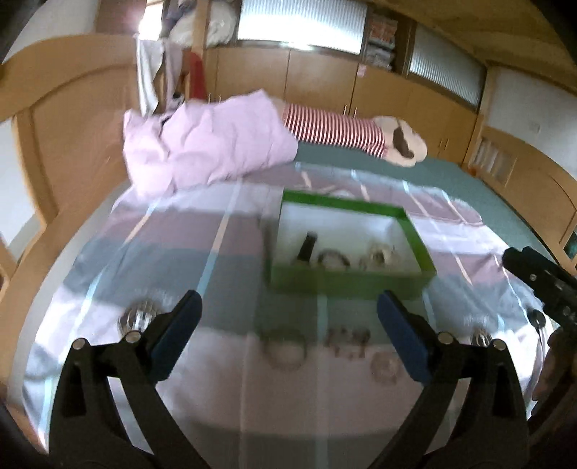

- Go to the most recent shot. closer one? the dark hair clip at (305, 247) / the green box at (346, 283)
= green box
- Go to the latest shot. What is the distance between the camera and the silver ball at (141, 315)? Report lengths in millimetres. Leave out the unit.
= 259
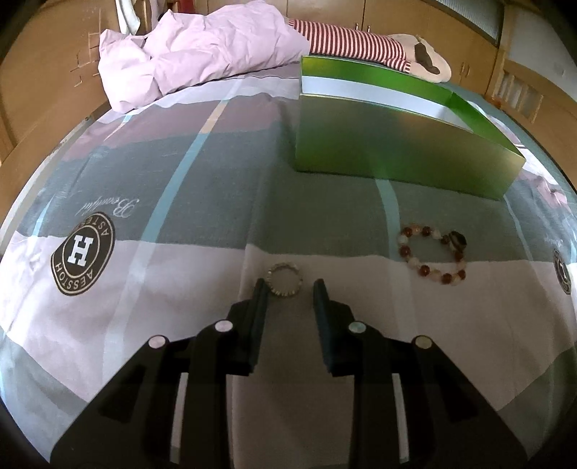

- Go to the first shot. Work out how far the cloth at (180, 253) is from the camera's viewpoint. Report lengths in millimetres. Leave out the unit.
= 372
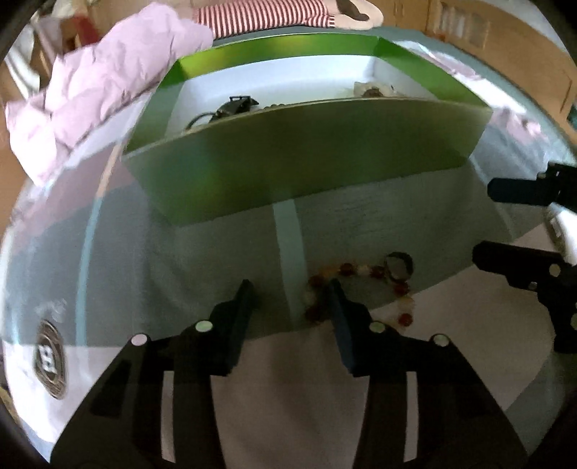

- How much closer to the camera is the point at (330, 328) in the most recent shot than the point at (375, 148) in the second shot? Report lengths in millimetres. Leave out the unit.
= 54
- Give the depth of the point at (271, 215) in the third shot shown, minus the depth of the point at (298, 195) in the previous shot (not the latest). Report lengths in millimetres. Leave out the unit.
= -24
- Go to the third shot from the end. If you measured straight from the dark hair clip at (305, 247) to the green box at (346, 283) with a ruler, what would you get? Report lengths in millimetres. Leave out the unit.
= 116
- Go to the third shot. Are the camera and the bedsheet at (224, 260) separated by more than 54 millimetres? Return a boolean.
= True
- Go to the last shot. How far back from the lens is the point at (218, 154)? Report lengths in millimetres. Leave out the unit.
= 104
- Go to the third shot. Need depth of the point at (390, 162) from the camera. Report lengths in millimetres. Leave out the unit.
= 141
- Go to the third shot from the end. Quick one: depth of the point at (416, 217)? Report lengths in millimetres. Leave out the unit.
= 573
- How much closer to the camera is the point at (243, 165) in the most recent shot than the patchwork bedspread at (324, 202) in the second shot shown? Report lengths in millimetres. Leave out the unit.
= 53
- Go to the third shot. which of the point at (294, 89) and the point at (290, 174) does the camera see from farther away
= point at (294, 89)
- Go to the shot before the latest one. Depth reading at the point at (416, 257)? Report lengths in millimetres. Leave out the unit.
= 140
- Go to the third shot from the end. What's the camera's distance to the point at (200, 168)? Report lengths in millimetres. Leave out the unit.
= 513
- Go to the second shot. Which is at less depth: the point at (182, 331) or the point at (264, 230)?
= point at (182, 331)
